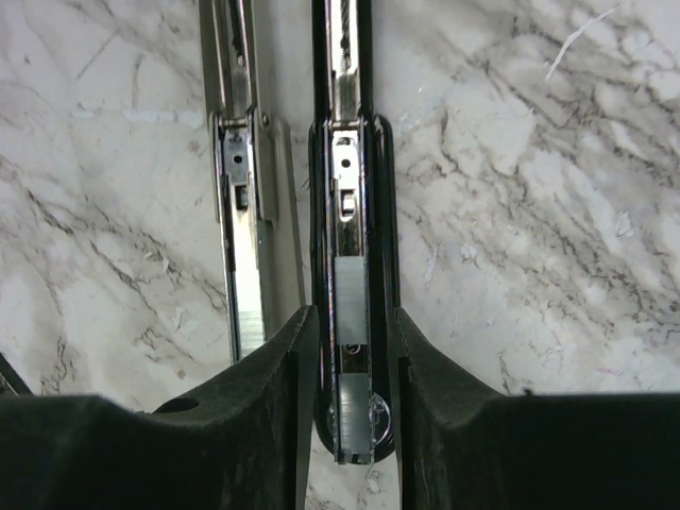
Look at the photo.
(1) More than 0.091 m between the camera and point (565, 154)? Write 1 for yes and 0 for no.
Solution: 1
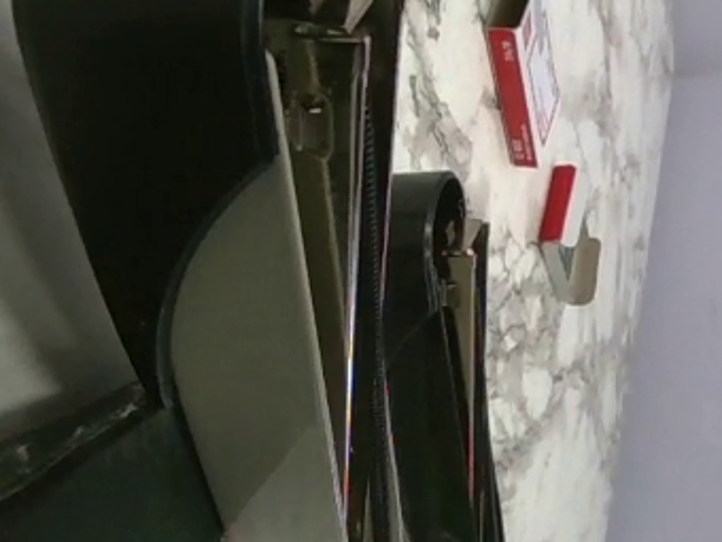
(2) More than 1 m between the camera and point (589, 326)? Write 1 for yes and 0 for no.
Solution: 0
